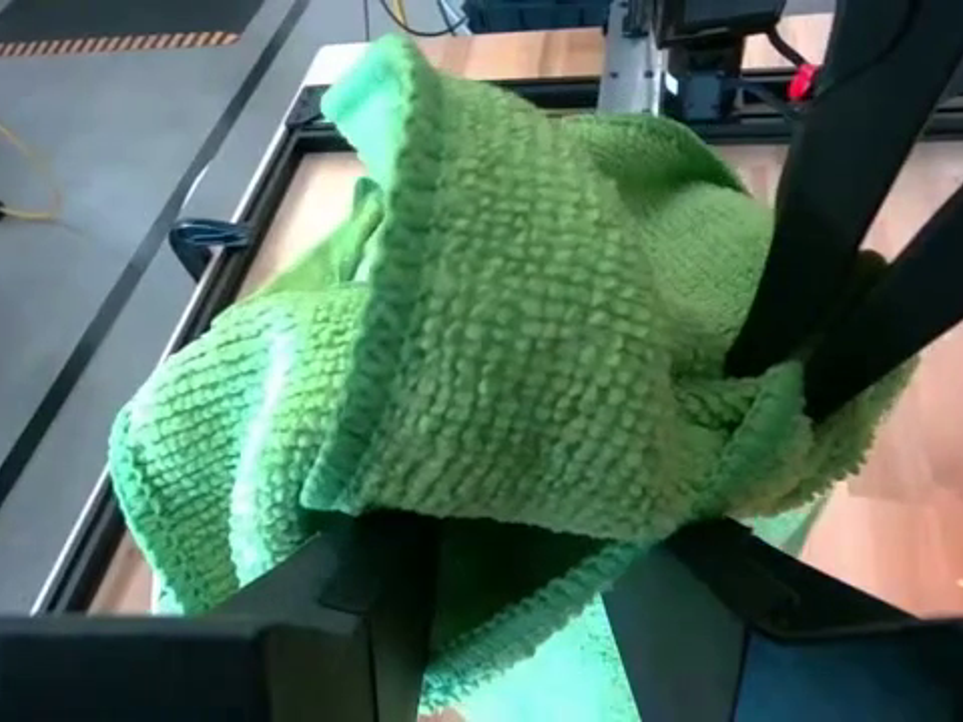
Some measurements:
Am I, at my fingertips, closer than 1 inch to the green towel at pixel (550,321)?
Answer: no
